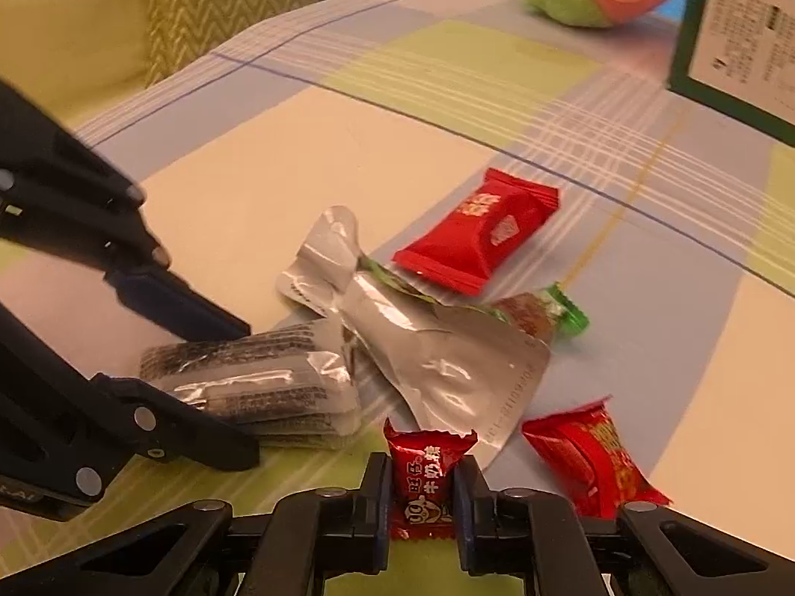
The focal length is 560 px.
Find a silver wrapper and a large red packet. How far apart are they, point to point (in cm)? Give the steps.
Silver wrapper: pixel (466, 372), depth ≈ 18.3 cm
Large red packet: pixel (507, 209), depth ≈ 22.6 cm
Offset in the image plane ≈ 6.7 cm
Depth offset = 22.6 − 18.3 = 4.3 cm
Distance = √(offset in the image plane² + depth offset²) = √(6.7² + 4.3²) = 8.0 cm
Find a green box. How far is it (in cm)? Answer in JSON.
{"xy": [773, 51], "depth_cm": 30.3}
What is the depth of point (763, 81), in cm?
32.1
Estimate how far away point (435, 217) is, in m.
0.26
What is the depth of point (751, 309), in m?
0.23
